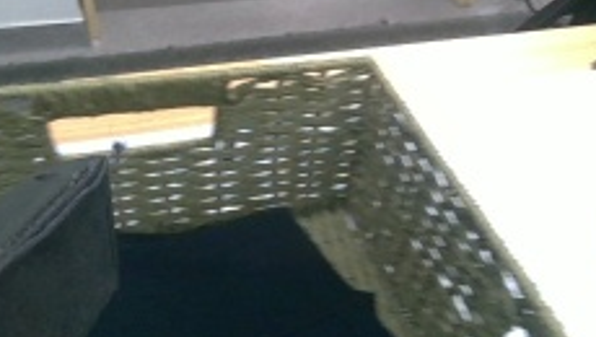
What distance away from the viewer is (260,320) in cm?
30.0

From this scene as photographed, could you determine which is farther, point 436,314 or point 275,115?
point 275,115

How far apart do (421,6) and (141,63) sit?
91.9cm

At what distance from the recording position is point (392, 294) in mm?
322

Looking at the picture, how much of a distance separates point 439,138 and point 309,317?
7.90 inches

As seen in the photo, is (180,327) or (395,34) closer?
(180,327)

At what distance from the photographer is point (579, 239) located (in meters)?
0.38

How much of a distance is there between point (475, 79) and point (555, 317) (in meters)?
0.36

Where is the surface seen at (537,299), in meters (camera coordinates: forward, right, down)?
(0.209, 0.089, 0.048)

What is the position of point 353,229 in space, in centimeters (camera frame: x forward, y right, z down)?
(35.7, 3.5, 3.8)

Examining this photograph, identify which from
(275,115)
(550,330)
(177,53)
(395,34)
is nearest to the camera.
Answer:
(550,330)

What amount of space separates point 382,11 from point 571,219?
1.45m

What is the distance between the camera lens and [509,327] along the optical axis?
0.23m

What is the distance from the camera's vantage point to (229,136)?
309 millimetres

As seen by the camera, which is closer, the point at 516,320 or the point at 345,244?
the point at 516,320

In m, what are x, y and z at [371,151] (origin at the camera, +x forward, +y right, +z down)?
(0.319, 0.042, -0.010)

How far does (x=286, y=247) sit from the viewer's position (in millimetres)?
334

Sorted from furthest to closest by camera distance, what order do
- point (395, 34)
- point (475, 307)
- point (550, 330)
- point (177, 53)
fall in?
point (395, 34), point (177, 53), point (475, 307), point (550, 330)

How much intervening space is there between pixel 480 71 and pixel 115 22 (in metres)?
1.25

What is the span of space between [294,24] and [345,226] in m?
1.37

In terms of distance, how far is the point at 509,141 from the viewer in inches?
17.62

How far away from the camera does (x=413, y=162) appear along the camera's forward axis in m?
0.28

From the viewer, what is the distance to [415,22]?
173.4cm
